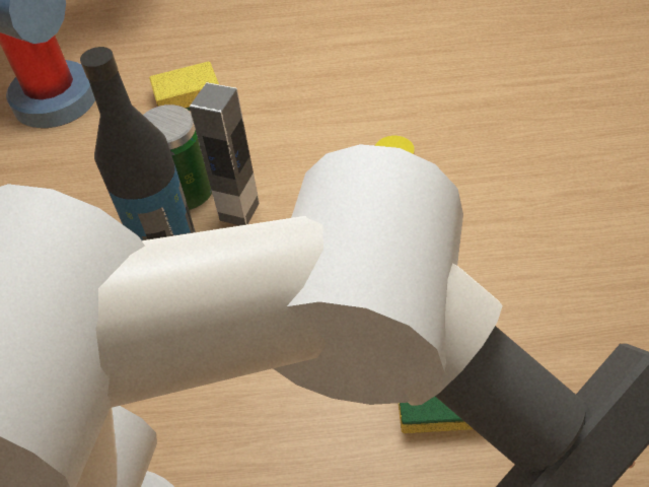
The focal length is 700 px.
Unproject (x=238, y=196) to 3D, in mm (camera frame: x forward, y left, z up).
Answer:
(857, 104, 57)

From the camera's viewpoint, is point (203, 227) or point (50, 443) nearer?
point (50, 443)

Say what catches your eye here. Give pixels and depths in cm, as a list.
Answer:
- box (225, 152): 80.3 cm
- bottle (134, 157): 70.2 cm
- sponge (182, 84): 104.0 cm

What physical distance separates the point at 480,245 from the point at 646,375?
473 mm

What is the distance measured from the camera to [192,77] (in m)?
1.049

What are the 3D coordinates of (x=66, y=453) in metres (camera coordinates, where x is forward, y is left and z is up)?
(0.298, 0.109, -0.089)

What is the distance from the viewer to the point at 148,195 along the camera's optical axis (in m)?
0.736

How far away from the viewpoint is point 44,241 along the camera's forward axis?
0.319 m

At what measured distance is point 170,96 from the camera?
102.6cm

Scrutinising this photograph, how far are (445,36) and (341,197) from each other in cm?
82.6

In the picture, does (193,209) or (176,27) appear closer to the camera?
(193,209)

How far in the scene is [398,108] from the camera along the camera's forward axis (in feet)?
3.381

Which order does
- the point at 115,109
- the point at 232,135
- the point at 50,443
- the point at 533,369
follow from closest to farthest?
the point at 50,443 < the point at 533,369 < the point at 115,109 < the point at 232,135

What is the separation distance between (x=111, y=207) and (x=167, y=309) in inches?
25.48

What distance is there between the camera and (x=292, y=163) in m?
0.970

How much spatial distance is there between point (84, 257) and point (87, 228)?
1.5 centimetres

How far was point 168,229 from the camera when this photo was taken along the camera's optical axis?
2.576 ft

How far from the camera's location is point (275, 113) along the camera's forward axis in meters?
1.040
